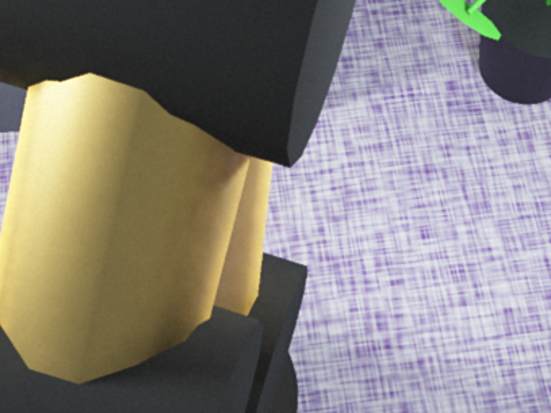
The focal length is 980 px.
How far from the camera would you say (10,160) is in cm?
77.7

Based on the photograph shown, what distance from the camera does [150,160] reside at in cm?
31.1

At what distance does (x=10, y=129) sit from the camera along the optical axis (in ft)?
2.569

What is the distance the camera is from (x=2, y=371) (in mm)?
335

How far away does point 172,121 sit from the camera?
1.012 ft
